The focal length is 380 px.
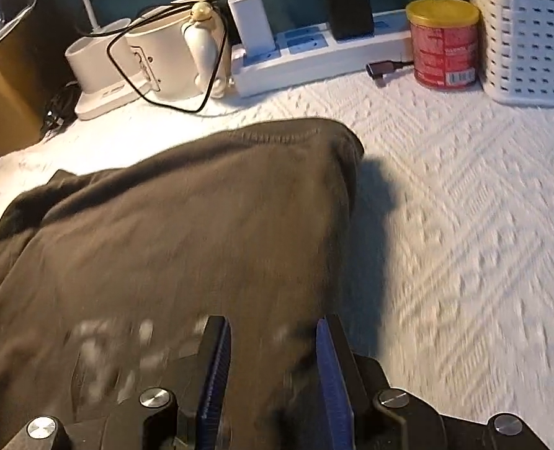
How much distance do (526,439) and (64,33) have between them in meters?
0.545

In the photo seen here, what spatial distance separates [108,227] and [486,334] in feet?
0.701

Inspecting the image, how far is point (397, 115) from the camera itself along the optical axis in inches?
10.27

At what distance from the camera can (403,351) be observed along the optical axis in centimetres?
15.5

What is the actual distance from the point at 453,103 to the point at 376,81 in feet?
0.229

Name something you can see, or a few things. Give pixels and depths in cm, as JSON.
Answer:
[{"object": "white mug", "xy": [165, 56], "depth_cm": 32.1}, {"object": "white basket", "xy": [537, 31], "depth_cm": 18.8}, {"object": "power strip", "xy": [314, 54], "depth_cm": 30.0}, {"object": "garment", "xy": [177, 230], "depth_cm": 19.9}, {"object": "red can", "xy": [442, 44], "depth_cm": 23.9}]

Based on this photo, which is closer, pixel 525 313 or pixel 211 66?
pixel 525 313

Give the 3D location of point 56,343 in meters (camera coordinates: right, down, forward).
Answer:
(-0.120, 0.065, 0.176)

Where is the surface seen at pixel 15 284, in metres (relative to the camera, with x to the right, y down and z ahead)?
(-0.174, 0.039, 0.210)

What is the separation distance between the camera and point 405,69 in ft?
0.981

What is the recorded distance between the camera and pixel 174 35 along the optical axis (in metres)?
0.306

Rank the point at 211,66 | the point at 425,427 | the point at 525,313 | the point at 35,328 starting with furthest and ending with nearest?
the point at 211,66
the point at 35,328
the point at 525,313
the point at 425,427

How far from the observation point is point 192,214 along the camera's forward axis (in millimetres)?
203

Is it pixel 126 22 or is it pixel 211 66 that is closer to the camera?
pixel 211 66

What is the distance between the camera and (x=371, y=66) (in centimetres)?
28.6

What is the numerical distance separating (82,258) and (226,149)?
109mm

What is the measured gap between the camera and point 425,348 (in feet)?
0.504

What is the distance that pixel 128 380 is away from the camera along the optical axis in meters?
0.152
